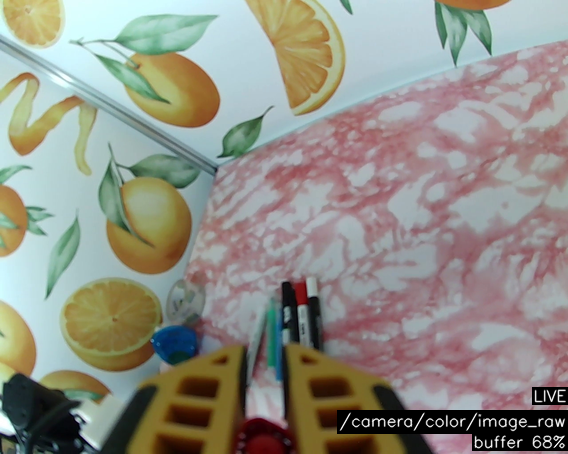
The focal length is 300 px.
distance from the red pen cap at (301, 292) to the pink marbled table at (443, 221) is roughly 22.7 cm
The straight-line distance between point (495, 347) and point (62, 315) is 85.9 cm.
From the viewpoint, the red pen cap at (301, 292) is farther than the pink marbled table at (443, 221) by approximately 11.1 cm.
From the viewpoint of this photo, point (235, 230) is 65.9 cm away.
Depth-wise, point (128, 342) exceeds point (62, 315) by 10.9 cm.
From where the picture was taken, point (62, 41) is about 50.9 cm away.
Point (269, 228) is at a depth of 57.2 cm.
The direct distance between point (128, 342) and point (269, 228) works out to 52.0 cm.
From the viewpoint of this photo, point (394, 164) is 41.2 cm away.
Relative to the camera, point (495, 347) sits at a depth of 20.3 cm.
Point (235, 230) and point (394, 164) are 37.7 cm apart.
